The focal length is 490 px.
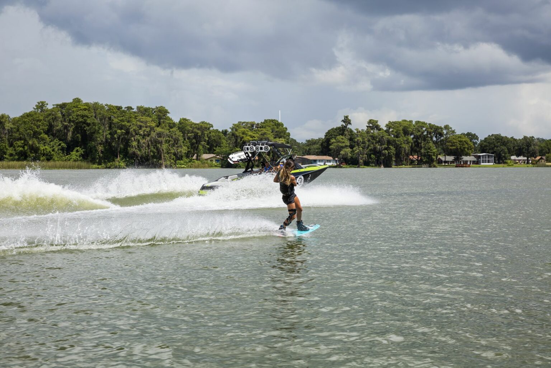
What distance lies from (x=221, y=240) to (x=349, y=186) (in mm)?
31730

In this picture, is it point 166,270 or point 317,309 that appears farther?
point 166,270

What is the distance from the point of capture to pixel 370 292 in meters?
8.33

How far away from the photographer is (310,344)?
5969 mm

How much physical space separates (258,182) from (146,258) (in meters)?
15.6

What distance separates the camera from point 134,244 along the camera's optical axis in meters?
13.3

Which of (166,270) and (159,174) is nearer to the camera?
(166,270)

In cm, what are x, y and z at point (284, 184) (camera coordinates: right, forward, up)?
(25, 1418, -2)

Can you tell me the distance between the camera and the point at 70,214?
2019 centimetres

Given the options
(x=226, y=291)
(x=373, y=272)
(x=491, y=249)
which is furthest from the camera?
(x=491, y=249)

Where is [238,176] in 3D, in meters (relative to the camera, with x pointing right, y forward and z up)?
(-2.06, 27.12, 0.43)

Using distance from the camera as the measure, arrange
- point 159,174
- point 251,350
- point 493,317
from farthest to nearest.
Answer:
point 159,174, point 493,317, point 251,350

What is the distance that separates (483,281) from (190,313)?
5.49 metres

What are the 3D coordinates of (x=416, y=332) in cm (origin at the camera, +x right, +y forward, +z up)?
(184, 642, -194)

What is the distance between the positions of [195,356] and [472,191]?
39414 millimetres

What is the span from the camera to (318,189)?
1203 inches

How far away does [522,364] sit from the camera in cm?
541

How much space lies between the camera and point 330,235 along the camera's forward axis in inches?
584

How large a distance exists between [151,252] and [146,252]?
12 cm

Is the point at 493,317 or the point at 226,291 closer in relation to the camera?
the point at 493,317

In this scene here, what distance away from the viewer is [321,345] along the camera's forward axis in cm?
593

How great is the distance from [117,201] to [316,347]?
23.4 metres

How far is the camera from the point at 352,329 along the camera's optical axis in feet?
21.4
